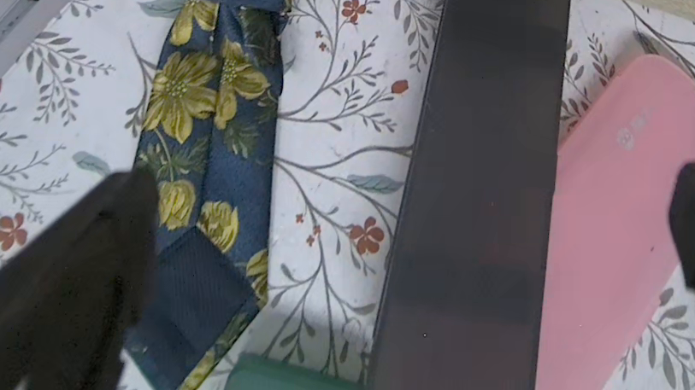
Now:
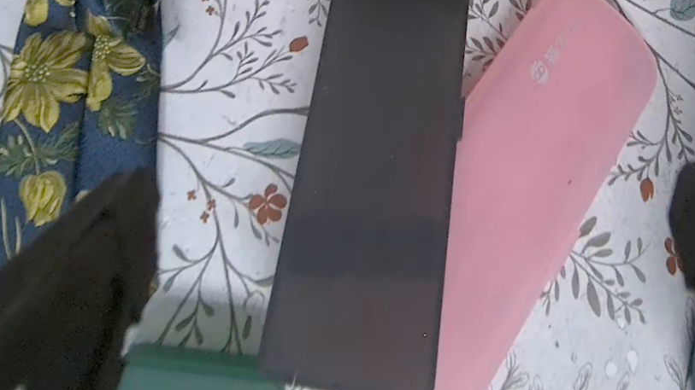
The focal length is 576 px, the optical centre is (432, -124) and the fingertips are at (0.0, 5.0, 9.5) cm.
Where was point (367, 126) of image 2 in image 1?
[469, 172]
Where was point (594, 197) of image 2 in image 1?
[673, 268]
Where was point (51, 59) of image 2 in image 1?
[188, 77]
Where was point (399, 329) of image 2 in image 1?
[495, 373]
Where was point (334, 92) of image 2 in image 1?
[440, 135]
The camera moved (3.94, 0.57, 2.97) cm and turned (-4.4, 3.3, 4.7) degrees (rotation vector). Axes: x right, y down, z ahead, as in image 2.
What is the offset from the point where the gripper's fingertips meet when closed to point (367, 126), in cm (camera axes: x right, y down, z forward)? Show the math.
Same point in image 1: (469, 172)
Lens distortion: small
Corrected for the turn = (469, 172) rotated by (4.4, -3.3, -4.7) degrees = (457, 115)
Shift in x = 457 − 367 = 90 px
Pixels from centre = 457 − 432 = 25 px
Depth = (focal length × move right − pixels from centre × move ahead) / shift = (576 × 3.94 − 25 × 2.97) / 90 = (2269.44 − 74.25) / 90 = 2195.19 / 90 = 24.4 cm
Right of the camera ≈ -2.8 cm
Down from the camera ≈ 10.0 cm
From the fingertips = (right, down, depth) − fingertips = (-2.8, 10.0, 24.4) − (0.0, 5.0, 9.5) = (-2.8, 5.0, 14.9) cm
If I closed now, would that point be between the fingertips? no
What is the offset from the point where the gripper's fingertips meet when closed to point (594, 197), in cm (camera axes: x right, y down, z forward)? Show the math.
Same point in image 1: (673, 268)
Lens distortion: small
Corrected for the turn = (673, 268) rotated by (4.4, -3.3, -4.7) degrees = (652, 181)
Shift in x = 652 − 594 = 58 px
Pixels from centre = 652 − 432 = 220 px
Depth = (focal length × move right − pixels from centre × move ahead) / shift = (576 × 3.94 − 220 × 2.97) / 58 = (2269.44 − 653.4) / 58 = 1616.04 / 58 = 27.9 cm
Right of the camera ≈ 7.9 cm
Down from the camera ≈ 14.7 cm
From the fingertips = (right, down, depth) − fingertips = (7.9, 14.7, 27.9) − (0.0, 5.0, 9.5) = (7.9, 9.7, 18.4) cm
If I closed now, would that point be between the fingertips? no
